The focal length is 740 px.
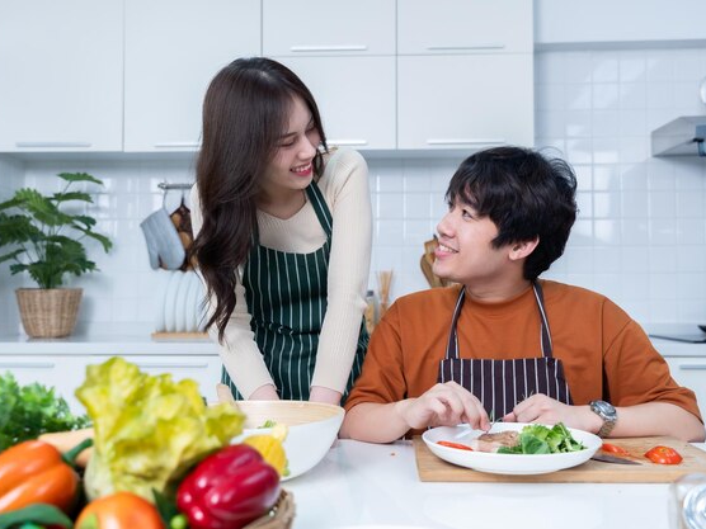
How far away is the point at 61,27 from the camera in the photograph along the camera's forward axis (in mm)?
2965

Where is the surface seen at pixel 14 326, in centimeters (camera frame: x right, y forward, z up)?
(-148, 326, -27)

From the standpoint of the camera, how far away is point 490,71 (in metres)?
2.85

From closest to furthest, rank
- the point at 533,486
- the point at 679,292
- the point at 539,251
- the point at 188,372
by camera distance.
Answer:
1. the point at 533,486
2. the point at 539,251
3. the point at 188,372
4. the point at 679,292

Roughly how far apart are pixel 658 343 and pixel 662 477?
1708mm

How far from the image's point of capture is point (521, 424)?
1.23 meters

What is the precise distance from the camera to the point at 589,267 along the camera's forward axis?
3.17m

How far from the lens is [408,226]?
10.6 feet

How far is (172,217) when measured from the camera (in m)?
3.16

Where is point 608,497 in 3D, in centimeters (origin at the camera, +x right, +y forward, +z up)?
(33, 95, -30)

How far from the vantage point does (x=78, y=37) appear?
296 cm

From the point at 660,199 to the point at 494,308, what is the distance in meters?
1.88

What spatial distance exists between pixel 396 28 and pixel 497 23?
39 cm

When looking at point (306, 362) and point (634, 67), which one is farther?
point (634, 67)

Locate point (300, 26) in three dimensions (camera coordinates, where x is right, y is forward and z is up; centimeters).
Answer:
(-21, 288, 93)

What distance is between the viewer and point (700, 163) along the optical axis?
314 cm

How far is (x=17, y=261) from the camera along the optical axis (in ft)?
10.5

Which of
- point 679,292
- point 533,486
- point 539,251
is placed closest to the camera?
point 533,486

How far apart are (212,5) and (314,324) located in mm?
1722

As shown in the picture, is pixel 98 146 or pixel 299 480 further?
pixel 98 146

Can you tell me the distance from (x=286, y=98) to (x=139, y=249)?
2042mm

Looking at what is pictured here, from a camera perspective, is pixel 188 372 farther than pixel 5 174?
No

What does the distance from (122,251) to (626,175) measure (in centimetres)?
223
